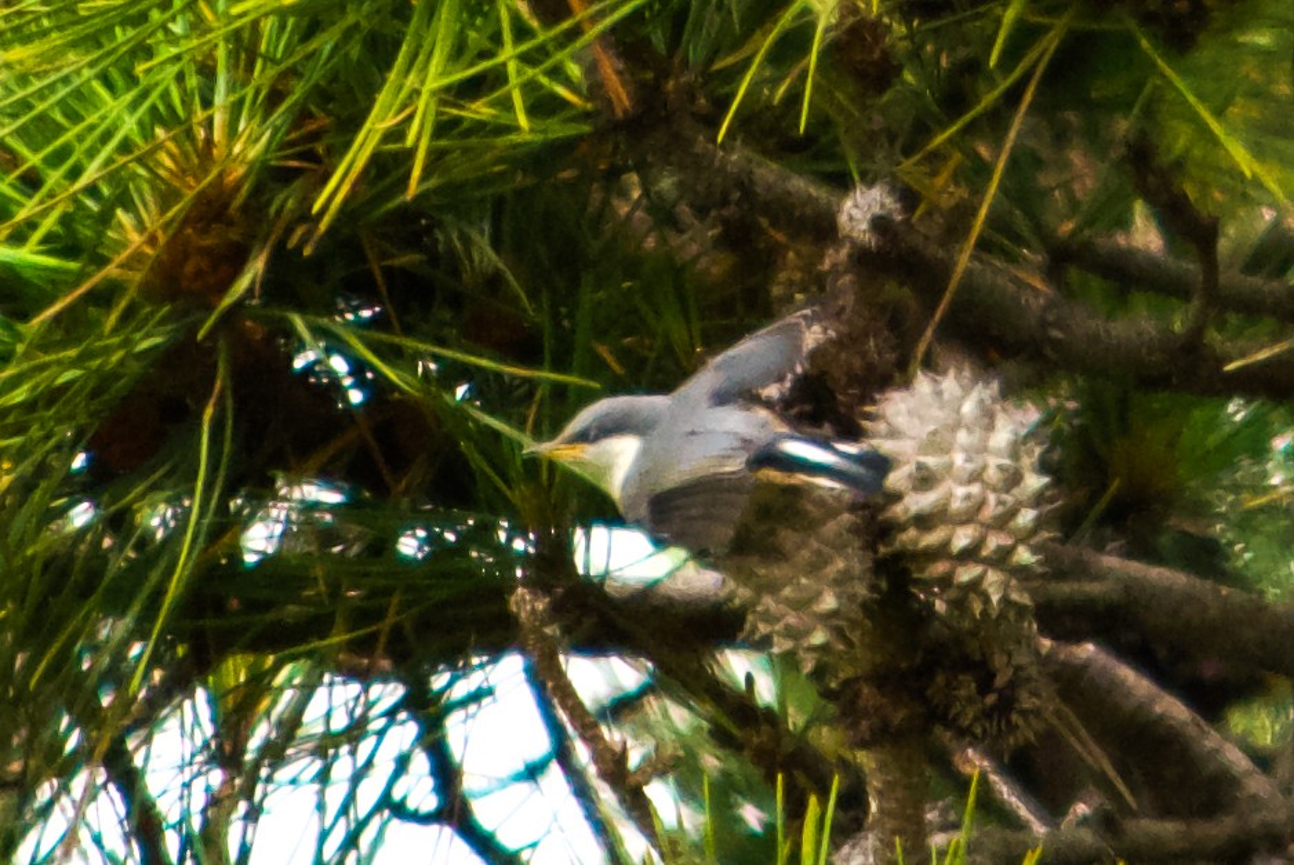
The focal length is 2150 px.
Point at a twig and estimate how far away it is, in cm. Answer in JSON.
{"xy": [578, 711], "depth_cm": 69.0}
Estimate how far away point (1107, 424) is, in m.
0.863
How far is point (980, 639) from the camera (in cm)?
55.9
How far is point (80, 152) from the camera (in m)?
0.625
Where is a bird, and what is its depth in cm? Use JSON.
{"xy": [713, 440], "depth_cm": 58.2}
